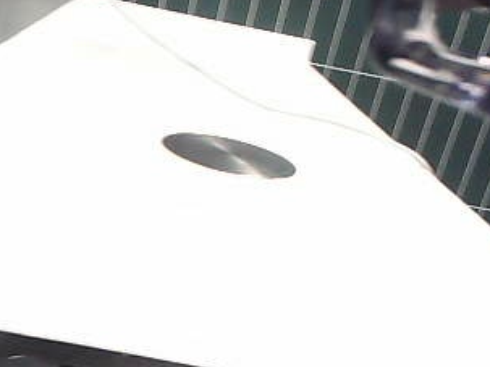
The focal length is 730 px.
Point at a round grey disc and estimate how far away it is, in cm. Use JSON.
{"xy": [217, 152], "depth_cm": 88.4}
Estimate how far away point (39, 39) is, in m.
1.315
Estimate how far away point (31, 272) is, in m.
0.491
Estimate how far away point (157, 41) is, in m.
1.604
